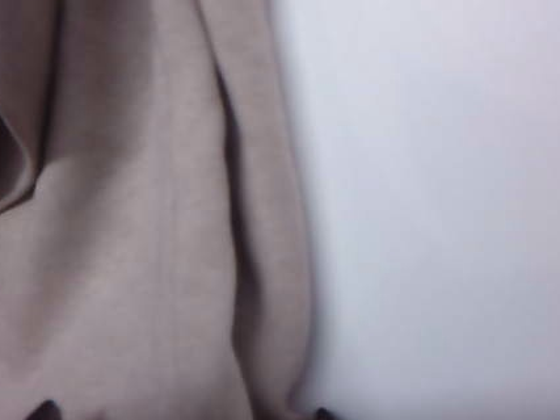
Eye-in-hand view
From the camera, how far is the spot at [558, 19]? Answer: Roughly 8.0 cm
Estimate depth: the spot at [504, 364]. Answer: Roughly 8.9 cm
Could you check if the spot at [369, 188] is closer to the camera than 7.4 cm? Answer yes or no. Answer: No
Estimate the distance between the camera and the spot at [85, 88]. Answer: Roughly 12.8 cm
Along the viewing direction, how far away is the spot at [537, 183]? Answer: Roughly 8.4 cm
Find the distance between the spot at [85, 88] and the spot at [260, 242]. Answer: Roughly 5.4 cm
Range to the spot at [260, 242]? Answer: Roughly 11.0 cm
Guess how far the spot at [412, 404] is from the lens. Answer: Roughly 9.7 cm
